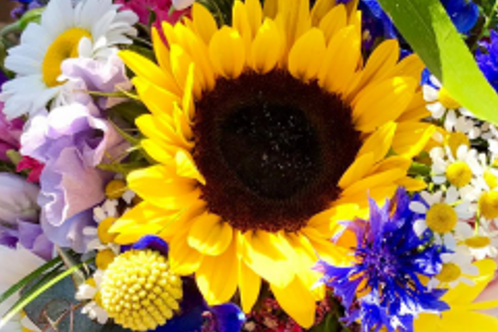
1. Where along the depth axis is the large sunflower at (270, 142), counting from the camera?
approx. 46.8 centimeters
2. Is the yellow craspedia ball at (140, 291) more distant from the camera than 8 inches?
yes
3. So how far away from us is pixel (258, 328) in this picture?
approx. 46.1 centimeters
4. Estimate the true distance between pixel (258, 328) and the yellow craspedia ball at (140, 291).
approx. 5.5 centimeters
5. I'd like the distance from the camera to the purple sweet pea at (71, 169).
approx. 44.7 centimeters
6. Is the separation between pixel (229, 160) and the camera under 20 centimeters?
no
